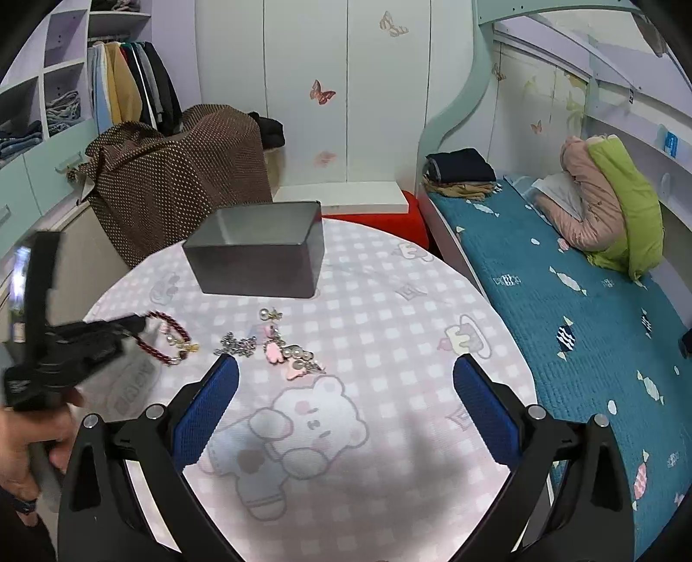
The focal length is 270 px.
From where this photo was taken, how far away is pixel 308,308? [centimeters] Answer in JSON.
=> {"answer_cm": 27.1}
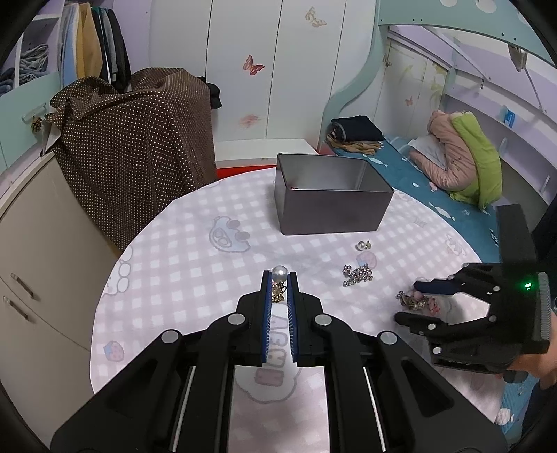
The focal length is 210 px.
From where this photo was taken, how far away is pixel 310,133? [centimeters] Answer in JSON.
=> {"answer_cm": 138.3}
